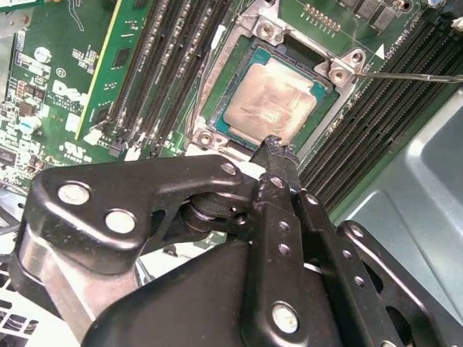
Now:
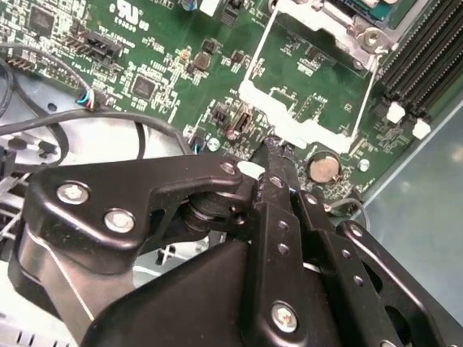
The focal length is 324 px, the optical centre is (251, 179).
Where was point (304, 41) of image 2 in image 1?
hidden
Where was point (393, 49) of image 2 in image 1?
hidden
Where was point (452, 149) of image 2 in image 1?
hidden
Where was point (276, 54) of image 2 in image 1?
hidden
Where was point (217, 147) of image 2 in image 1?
hidden
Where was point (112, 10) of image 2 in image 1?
[61, 149]
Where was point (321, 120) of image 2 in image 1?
hidden
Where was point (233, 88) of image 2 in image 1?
hidden
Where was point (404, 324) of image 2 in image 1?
on the gripper
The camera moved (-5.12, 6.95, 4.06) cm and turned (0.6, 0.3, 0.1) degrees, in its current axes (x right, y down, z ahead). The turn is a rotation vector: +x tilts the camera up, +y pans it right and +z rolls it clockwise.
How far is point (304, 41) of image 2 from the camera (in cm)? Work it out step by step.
Match in image 1: hidden, so can't triangulate
Depth ≈ 17.4 cm
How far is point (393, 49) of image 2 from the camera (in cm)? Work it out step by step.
Match in image 1: hidden, so can't triangulate
Depth ≈ 17.4 cm
